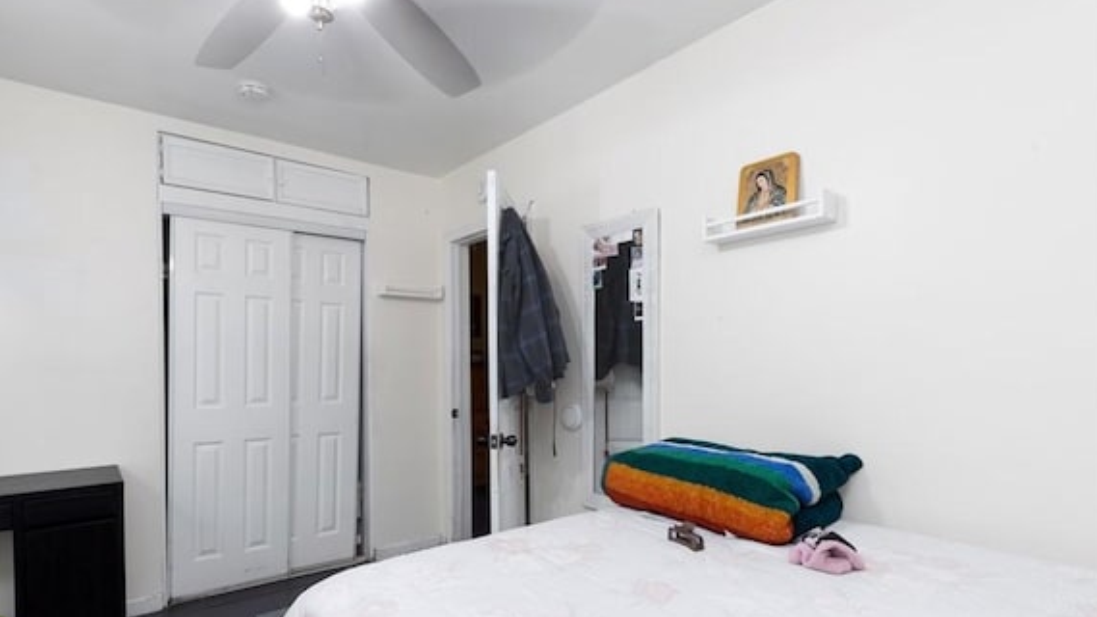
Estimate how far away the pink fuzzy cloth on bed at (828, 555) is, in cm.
128.0
